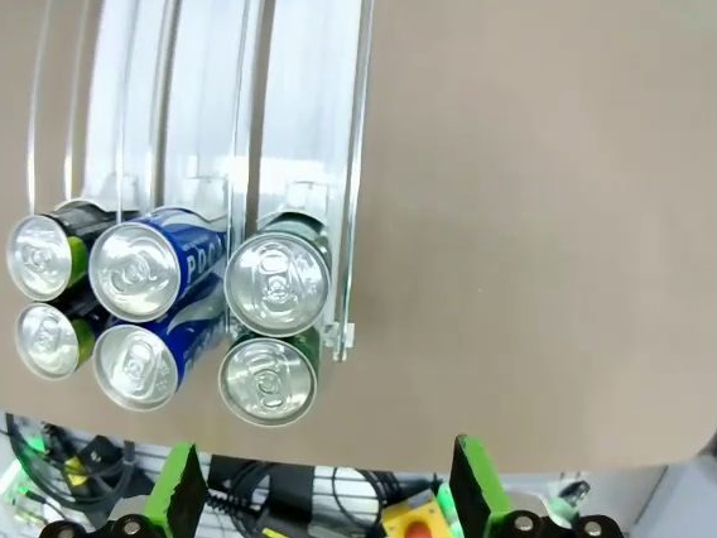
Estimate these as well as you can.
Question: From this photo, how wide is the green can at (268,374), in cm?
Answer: Looks like 5.0 centimeters.

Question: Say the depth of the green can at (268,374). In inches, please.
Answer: I'd estimate 9.0 inches.

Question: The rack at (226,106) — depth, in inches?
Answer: It's 12.4 inches away.

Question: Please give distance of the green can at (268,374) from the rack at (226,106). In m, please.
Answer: Somewhere around 0.209 meters.

